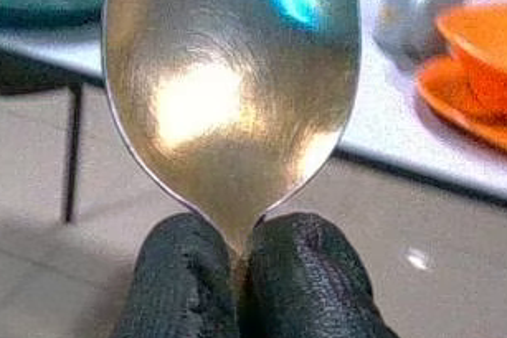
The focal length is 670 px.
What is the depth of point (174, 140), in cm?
11.2
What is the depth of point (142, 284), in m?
0.076
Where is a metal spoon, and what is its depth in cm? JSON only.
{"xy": [232, 12], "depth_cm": 11.4}
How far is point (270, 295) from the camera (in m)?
0.075
